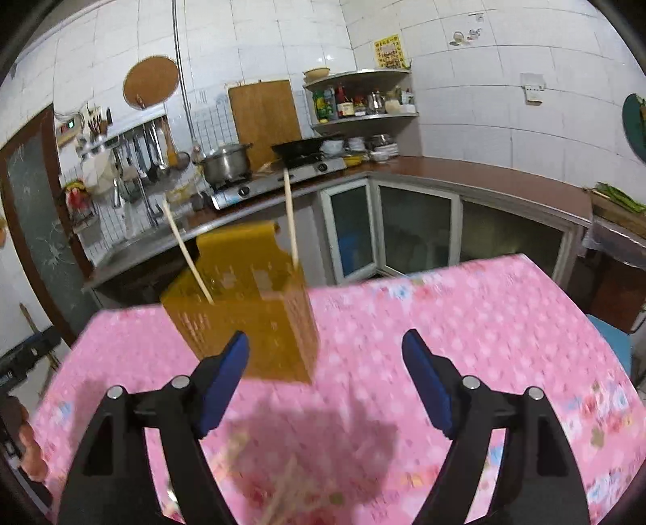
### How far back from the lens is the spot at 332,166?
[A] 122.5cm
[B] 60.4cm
A

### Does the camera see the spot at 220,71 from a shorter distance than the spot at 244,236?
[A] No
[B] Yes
A

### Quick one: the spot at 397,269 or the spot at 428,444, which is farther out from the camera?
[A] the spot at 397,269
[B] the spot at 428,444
A

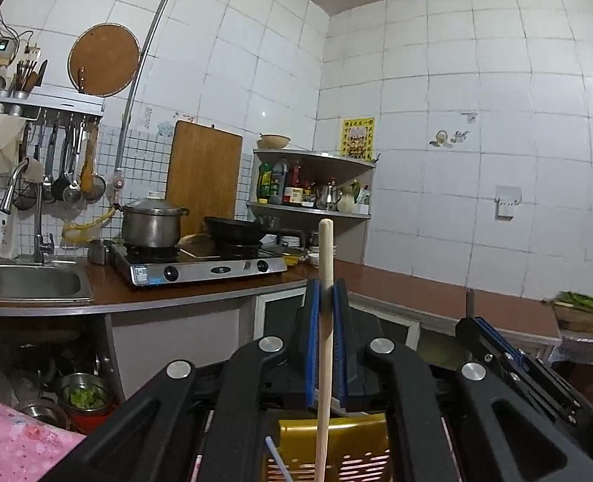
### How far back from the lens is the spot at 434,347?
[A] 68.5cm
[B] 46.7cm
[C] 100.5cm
C

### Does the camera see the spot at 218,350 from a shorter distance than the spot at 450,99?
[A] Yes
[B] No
A

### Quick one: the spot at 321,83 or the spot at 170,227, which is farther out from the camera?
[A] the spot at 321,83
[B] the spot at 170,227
A

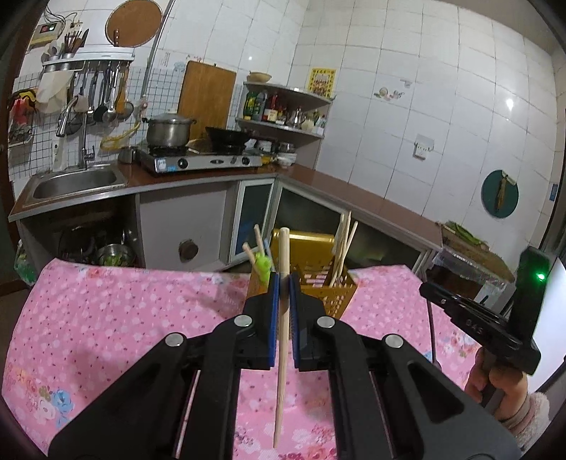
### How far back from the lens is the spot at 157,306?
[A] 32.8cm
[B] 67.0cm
A

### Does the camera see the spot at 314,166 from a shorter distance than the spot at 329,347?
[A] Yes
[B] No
B

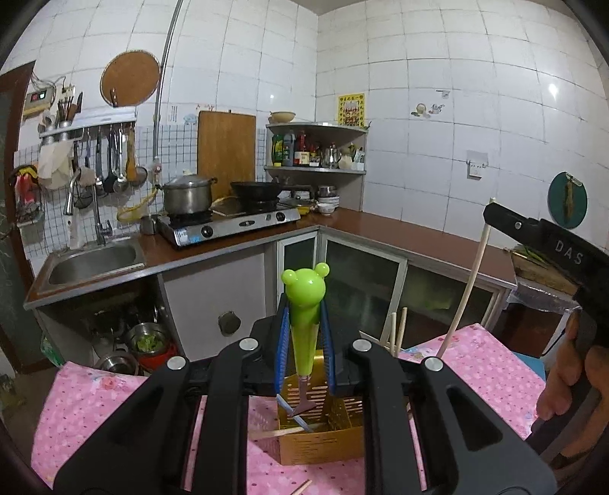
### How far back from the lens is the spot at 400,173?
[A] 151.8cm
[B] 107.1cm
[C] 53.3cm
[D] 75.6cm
A

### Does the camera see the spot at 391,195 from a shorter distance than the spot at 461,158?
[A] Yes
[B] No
B

